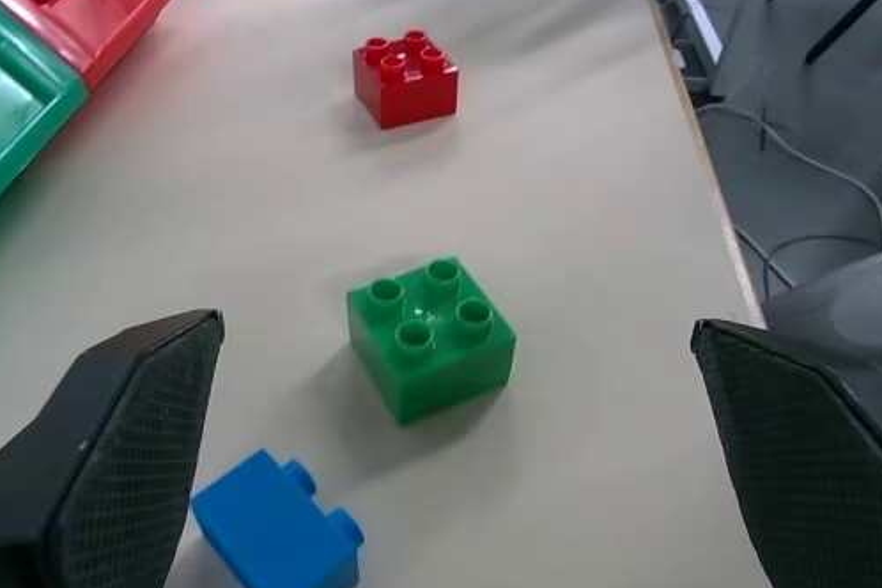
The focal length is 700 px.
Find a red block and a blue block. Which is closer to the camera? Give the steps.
Red block: at (406, 78), depth ≈ 25.2 cm
Blue block: at (293, 553), depth ≈ 13.5 cm
Depths: 13.5 < 25.2
Closer to the camera: blue block
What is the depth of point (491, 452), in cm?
16.0
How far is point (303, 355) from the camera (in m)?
0.181
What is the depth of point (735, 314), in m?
0.187
